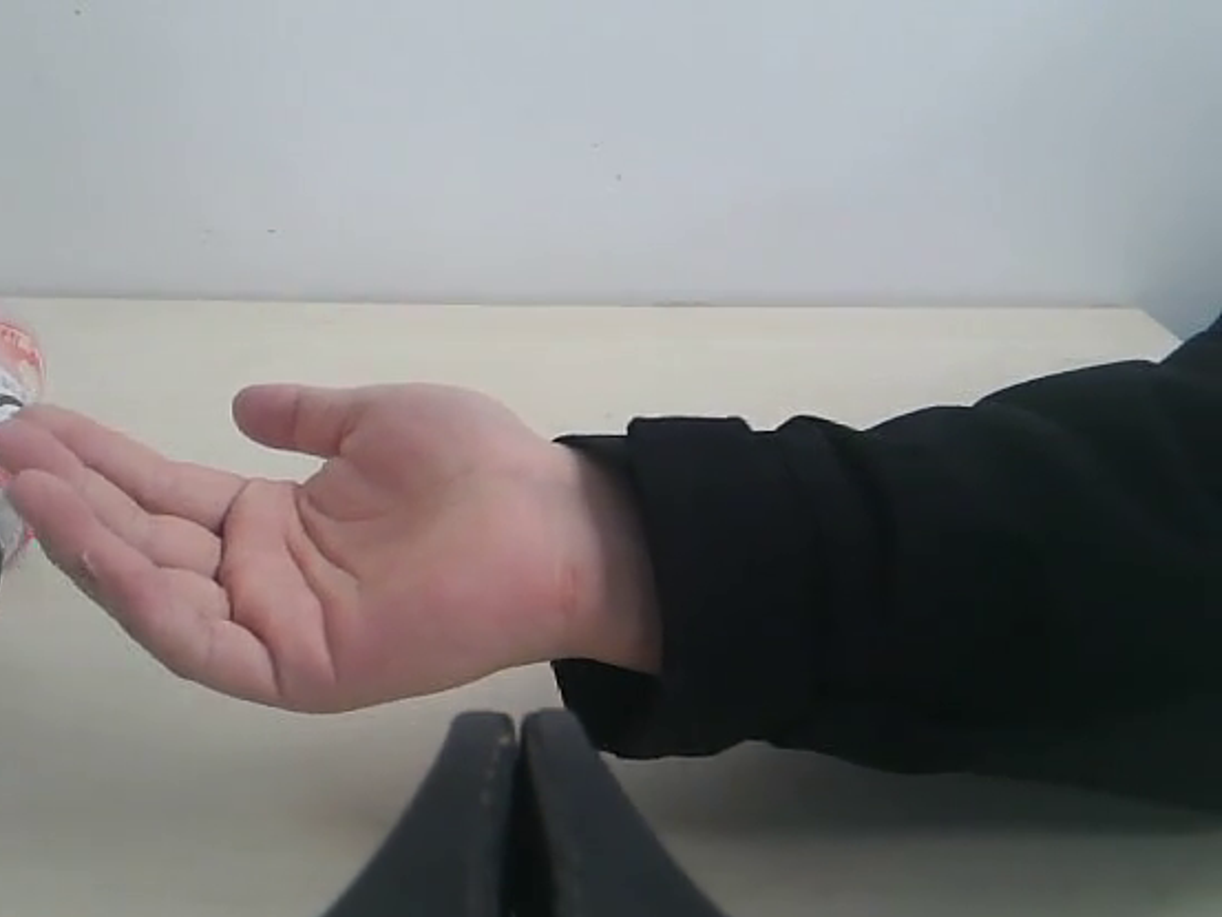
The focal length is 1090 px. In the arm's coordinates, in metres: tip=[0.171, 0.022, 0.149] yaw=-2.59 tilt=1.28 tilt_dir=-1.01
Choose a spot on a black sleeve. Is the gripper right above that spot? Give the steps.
Black sleeve: pixel (913, 586)
Where the gripper would land: below the picture
Gap right in the picture ≈ 0.095 m
Gap up in the picture ≈ 0.118 m
Picture right, in the arm's axes = (cos(yaw), sin(yaw)) = (cos(-2.59), sin(-2.59)) = (-0.852, -0.524)
Picture up, in the arm's axes = (-sin(yaw), cos(yaw)) = (0.524, -0.852)
Move = gap right × picture right + gap up × picture up = 0.095 × (-0.852, -0.524) + 0.118 × (0.524, -0.852) = (-0.019, -0.150) m
Goal = tip + move = (0.171, 0.022) + (-0.019, -0.150) = (0.152, -0.128) m
Distance to move = √((-0.019)² + (-0.150)²) = 0.151 m
Lined up (within 0.02 m)? 0.151 ≥ 0.02, so no
